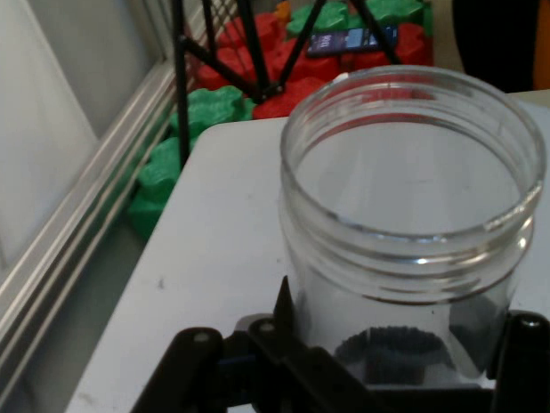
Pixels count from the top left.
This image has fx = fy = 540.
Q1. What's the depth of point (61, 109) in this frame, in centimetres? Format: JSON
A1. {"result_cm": 81.6}

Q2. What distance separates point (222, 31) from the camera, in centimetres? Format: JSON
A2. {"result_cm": 120.3}

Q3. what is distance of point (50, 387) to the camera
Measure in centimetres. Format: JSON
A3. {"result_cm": 75.3}

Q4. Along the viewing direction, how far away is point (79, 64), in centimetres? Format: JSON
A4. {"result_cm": 86.0}

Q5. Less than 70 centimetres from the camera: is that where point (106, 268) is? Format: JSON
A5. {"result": false}

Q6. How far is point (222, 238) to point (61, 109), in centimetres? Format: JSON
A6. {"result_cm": 38.4}

